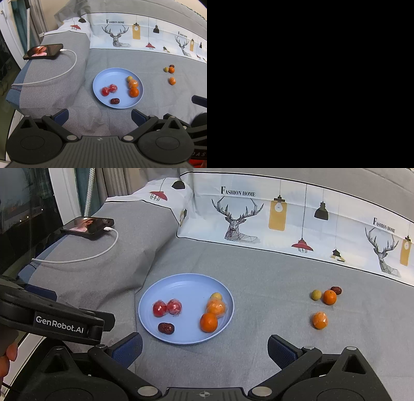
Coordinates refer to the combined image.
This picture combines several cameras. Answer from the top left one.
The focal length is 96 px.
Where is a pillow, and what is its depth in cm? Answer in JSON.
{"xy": [51, 72], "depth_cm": 25.0}
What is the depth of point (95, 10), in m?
0.506
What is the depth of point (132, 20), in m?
0.544
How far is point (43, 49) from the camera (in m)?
0.289
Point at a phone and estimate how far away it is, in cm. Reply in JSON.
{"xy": [43, 51], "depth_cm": 28.0}
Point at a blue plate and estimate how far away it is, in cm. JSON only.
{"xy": [103, 78], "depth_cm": 41.0}
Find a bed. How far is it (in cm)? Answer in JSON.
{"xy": [155, 90], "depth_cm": 37.3}
